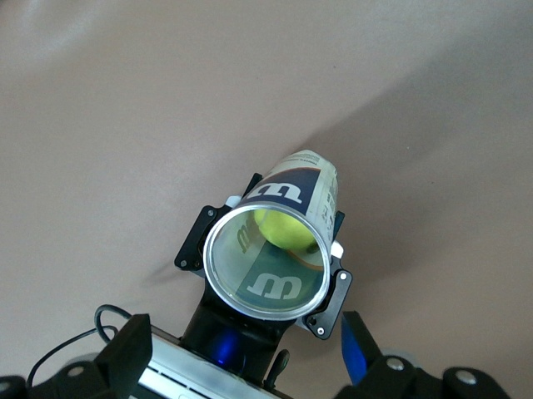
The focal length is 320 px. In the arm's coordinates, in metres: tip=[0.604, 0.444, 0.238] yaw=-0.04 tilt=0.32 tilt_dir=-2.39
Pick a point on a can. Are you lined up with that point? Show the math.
Can: pixel (271, 280)
Going straight down, the gripper lands at: (278, 244)
Error right in the picture ≈ 0.001 m
Error up in the picture ≈ -0.012 m
Picture right, in the arm's axes = (cos(yaw), sin(yaw)) = (cos(-0.04), sin(-0.04)) = (0.999, -0.040)
Picture up, in the arm's axes = (-sin(yaw), cos(yaw)) = (0.040, 0.999)
Move = error right × picture right + error up × picture up = 0.001 × (0.999, -0.040) + (-0.012) × (0.040, 0.999) = (0.001, -0.012) m
Goal = tip + move = (0.604, 0.444) + (0.001, -0.012) = (0.605, 0.432) m
Distance to move = √(0.001² + (-0.012)²) = 0.012 m
Lined up (within 0.02 m)? 0.012 < 0.02, so yes
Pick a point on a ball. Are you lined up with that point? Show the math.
Ball: pixel (280, 229)
Going straight down, the gripper lands at: (278, 244)
Error right in the picture ≈ 0.001 m
Error up in the picture ≈ 0.013 m
Picture right, in the arm's axes = (cos(yaw), sin(yaw)) = (cos(-0.04), sin(-0.04)) = (0.999, -0.040)
Picture up, in the arm's axes = (-sin(yaw), cos(yaw)) = (0.040, 0.999)
Move = error right × picture right + error up × picture up = 0.001 × (0.999, -0.040) + 0.013 × (0.040, 0.999) = (0.002, 0.013) m
Goal = tip + move = (0.604, 0.444) + (0.002, 0.013) = (0.606, 0.457) m
Distance to move = √(0.002² + 0.013²) = 0.013 m
Lined up (within 0.02 m)? 0.013 < 0.02, so yes
